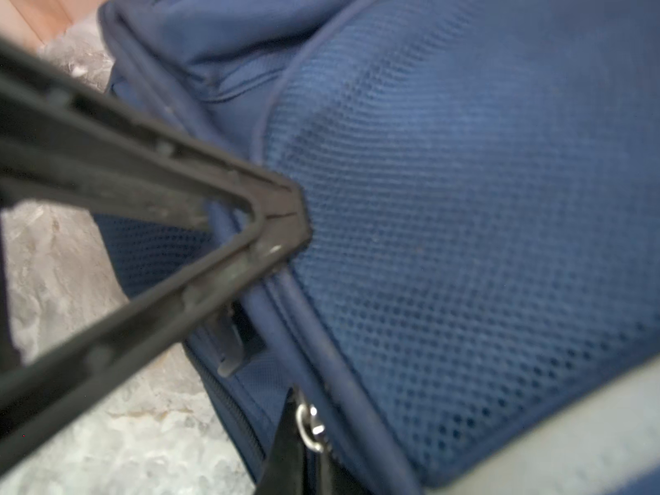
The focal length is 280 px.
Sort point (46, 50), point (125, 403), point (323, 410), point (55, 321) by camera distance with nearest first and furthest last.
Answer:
point (323, 410) < point (125, 403) < point (55, 321) < point (46, 50)

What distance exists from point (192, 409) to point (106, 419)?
1.86 inches

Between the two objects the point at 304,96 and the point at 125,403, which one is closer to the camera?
the point at 304,96

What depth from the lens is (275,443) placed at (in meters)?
0.069

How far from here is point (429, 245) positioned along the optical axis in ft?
0.219

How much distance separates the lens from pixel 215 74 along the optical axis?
0.092 metres

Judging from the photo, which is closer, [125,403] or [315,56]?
[315,56]

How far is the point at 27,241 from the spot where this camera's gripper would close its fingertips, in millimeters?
249

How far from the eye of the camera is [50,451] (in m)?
0.134

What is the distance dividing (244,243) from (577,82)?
8.8 cm

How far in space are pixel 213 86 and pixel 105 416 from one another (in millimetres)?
168

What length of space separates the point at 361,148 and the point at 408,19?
0.140ft

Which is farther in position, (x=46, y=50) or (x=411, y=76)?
(x=46, y=50)

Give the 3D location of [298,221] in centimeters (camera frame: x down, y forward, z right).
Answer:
(-0.6, 6.6, -0.8)

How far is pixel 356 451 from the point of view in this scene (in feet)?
0.203

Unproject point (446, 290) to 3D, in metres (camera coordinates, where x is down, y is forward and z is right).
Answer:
(0.009, 0.064, 0.025)

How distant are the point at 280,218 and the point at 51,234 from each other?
0.795 ft

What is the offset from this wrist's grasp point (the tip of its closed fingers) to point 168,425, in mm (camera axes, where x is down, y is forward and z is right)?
(39, 46, -76)

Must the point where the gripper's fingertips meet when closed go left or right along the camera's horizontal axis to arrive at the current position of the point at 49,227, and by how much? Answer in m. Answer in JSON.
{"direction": "left", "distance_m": 0.210}

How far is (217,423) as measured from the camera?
141 millimetres

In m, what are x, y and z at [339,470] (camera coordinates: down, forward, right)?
(0.046, 0.062, 0.002)

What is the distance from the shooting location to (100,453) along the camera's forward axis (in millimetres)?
135

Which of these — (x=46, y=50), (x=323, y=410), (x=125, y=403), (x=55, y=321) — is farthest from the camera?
(x=46, y=50)

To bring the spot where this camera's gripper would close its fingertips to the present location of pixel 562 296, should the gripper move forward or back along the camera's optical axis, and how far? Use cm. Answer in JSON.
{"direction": "back", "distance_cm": 3.5}

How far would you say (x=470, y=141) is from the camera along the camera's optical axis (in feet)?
0.232

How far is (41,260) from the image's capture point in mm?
185

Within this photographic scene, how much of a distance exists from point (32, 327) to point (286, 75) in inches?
8.58
